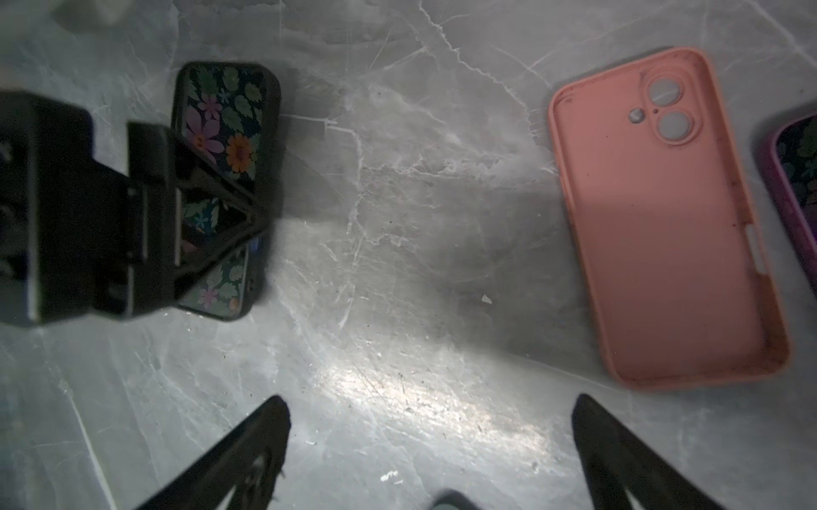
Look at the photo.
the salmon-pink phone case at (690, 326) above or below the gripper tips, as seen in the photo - above
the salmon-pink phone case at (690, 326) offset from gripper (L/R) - 132 millimeters right
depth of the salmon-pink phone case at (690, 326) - 141 millimeters
